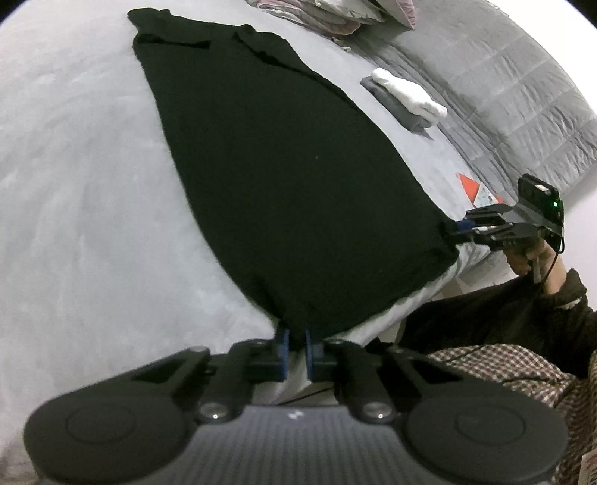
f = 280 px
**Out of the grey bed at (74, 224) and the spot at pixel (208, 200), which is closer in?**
grey bed at (74, 224)

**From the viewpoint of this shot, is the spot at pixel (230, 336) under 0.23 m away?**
yes

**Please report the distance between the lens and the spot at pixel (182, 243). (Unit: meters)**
0.148

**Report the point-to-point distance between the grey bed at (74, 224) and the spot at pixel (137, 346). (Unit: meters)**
0.076

